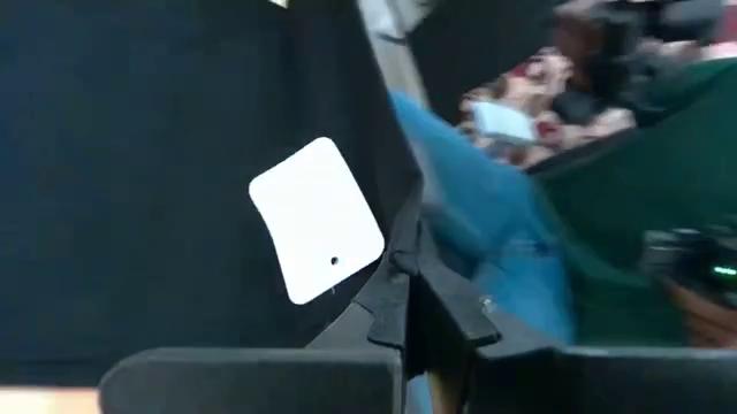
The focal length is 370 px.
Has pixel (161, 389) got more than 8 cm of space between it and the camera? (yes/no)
no
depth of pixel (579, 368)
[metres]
about 0.035 m
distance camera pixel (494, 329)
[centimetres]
about 6.3 cm
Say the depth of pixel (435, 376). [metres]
about 0.079 m
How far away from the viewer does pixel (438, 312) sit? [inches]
about 3.0 in
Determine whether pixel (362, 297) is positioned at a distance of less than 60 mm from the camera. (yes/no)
no
